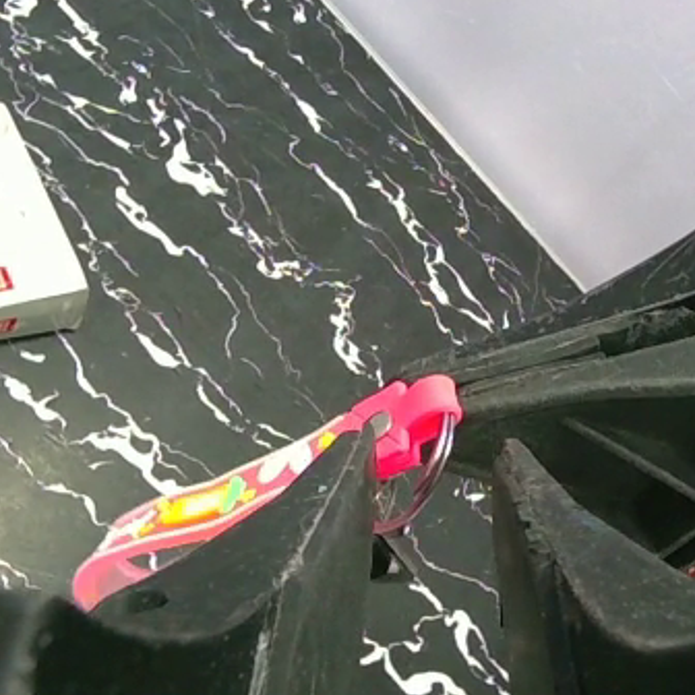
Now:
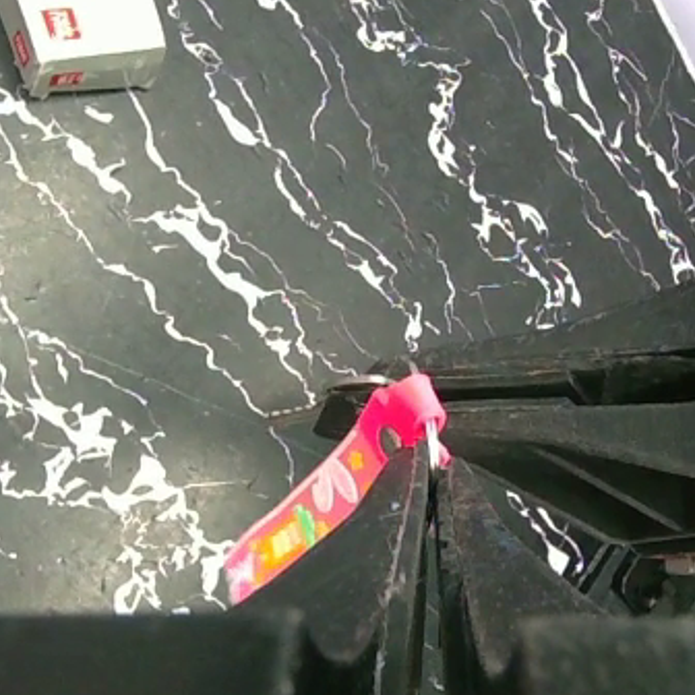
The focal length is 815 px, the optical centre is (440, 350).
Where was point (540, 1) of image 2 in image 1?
[413, 223]
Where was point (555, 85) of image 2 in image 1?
[440, 288]
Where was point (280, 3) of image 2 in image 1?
[186, 249]
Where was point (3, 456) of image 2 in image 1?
out of view
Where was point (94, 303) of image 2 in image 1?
[36, 521]
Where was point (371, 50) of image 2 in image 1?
[271, 278]
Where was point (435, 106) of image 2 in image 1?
[335, 317]
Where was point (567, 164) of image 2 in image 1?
hidden
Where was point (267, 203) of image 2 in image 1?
[194, 415]
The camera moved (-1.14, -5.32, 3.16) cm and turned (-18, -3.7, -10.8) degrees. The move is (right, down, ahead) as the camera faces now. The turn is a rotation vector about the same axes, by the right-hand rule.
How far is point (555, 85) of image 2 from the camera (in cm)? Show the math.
Same point in image 1: (440, 288)
Lens distortion: small
Corrected for the turn = (440, 288) rotated by (18, 3.7, 10.8) degrees = (533, 22)
Parallax in y = 22 - 85 = -63 px
Pixels from centre = 22 - 350 = -328 px
Depth = (focal length * move down - pixels from centre * move ahead) / parallax = (815 * (-5.32) - (-328) * 3.16) / (-63) = (-4335.8 - (-1036.48)) / (-63) = -3299.32 / (-63) = 52.4 cm
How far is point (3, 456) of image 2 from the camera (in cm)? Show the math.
Same point in image 1: out of view, so can't triangulate
Depth by eye: about 32.4 cm
